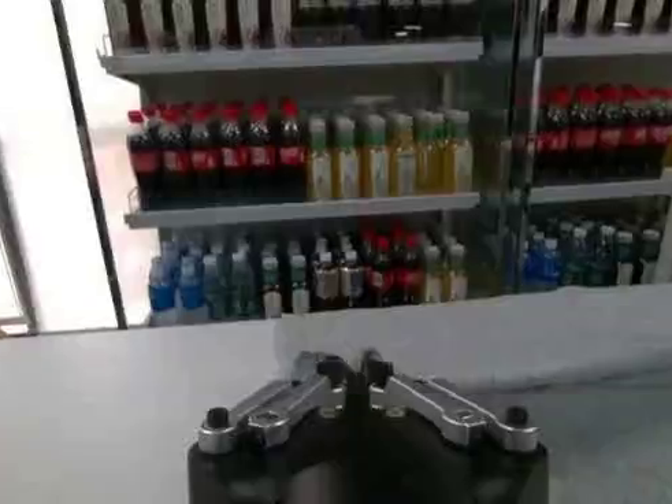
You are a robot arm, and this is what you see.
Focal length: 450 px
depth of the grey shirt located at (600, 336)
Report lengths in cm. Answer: Roughly 35.2 cm
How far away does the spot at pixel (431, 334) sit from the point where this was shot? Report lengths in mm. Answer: Roughly 363 mm
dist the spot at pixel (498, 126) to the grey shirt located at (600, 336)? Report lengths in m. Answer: Roughly 0.807 m
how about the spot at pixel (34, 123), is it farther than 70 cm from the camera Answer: Yep
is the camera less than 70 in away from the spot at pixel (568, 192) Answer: Yep
